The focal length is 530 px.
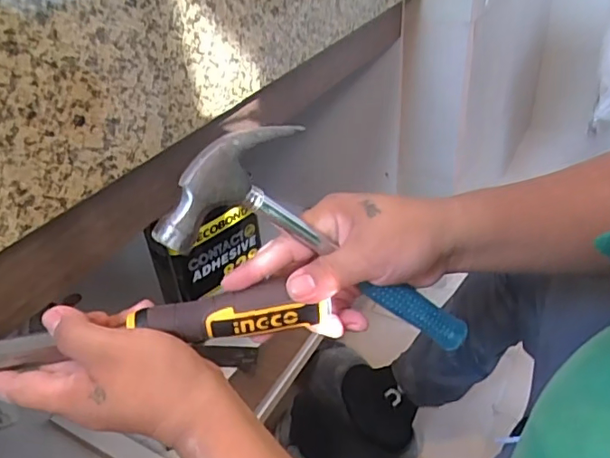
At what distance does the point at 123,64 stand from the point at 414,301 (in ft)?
0.898

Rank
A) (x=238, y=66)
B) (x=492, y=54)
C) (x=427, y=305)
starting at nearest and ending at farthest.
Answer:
1. (x=427, y=305)
2. (x=238, y=66)
3. (x=492, y=54)

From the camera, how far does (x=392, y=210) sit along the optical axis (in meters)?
0.337

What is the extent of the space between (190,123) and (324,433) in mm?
586

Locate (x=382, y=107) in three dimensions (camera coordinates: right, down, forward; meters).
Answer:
(0.155, -0.243, 1.056)

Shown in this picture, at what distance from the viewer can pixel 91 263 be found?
0.441 metres

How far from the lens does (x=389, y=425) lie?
0.832m

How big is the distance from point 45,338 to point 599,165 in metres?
0.414

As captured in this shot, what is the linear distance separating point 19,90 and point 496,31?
1083 millimetres

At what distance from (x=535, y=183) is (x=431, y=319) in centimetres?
12.4

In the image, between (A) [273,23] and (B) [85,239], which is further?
(A) [273,23]

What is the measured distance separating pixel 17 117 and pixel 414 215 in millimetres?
256

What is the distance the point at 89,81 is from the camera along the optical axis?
14.35 inches

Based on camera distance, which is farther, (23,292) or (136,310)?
(23,292)

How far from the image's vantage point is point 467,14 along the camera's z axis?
3.364ft

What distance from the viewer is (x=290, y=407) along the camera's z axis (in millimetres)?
916

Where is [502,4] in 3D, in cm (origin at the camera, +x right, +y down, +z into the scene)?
(42.0, -47.6, 112.5)

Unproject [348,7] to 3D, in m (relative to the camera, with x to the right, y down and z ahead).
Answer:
(0.054, -0.275, 0.658)

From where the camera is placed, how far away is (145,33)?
0.397 m

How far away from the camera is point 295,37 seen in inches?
22.61

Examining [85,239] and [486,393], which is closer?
[85,239]

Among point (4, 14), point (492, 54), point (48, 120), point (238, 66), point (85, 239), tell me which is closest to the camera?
point (4, 14)

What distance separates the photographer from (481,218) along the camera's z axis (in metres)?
0.359
